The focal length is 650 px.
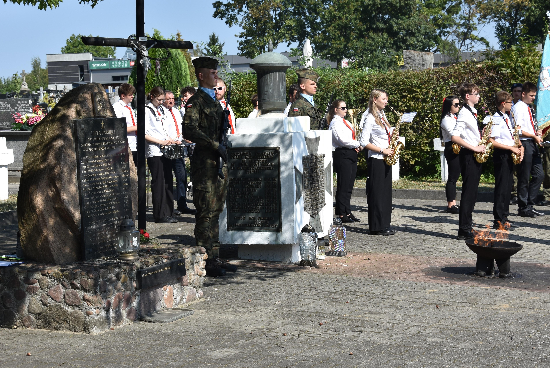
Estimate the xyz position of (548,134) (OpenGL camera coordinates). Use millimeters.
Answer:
(5474, 983, -13033)

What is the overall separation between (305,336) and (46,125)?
2953 mm

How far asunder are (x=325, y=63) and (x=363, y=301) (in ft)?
50.2

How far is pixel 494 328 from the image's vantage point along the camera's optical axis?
17.2ft

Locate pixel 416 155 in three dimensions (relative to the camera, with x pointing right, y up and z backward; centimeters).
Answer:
(368, 74, -1692)

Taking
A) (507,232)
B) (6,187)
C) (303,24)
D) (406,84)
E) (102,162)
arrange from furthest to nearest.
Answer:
(303,24) → (406,84) → (6,187) → (507,232) → (102,162)

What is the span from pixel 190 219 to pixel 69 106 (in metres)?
6.04

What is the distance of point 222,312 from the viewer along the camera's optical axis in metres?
5.87

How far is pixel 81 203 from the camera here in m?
5.66

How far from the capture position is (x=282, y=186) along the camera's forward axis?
25.1 feet

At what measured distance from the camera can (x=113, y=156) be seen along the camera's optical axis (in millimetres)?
6017

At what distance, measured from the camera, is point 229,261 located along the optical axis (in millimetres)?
8064

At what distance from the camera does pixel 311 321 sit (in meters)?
5.49

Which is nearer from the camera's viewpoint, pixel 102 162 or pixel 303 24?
pixel 102 162

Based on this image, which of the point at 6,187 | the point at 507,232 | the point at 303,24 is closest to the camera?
the point at 507,232

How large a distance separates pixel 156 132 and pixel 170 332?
6.26 metres

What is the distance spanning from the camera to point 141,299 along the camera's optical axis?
225 inches

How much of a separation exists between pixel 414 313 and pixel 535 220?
6364mm

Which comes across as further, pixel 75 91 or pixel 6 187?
pixel 6 187

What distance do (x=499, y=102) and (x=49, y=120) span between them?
23.8 feet

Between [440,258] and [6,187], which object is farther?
[6,187]

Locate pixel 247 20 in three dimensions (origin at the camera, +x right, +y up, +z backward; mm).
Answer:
(-2595, 15678, -62297)

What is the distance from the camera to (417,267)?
301 inches
